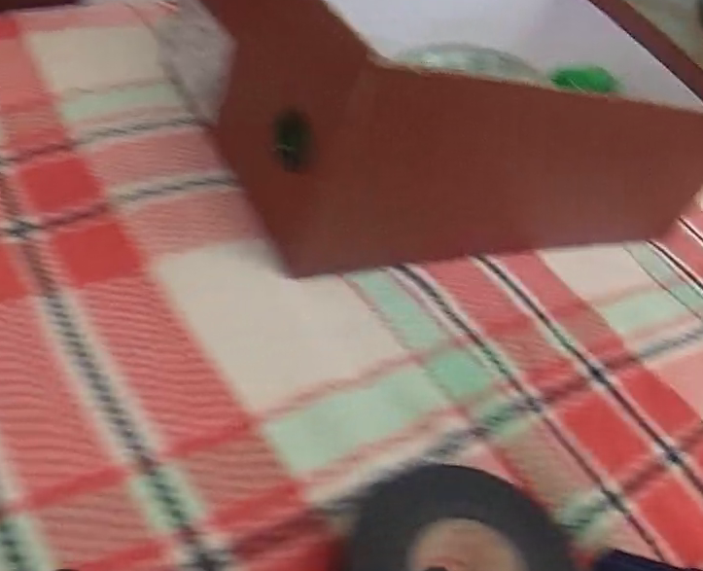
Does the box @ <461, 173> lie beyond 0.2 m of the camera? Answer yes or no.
Yes.
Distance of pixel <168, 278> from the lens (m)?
0.281 m or so.
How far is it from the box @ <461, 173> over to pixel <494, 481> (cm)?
roughly 13.0 cm
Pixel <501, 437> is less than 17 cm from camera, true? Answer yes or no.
No.
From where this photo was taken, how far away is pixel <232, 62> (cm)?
Somewhere near 32.3 cm.
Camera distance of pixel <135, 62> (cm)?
About 39.1 cm from the camera.
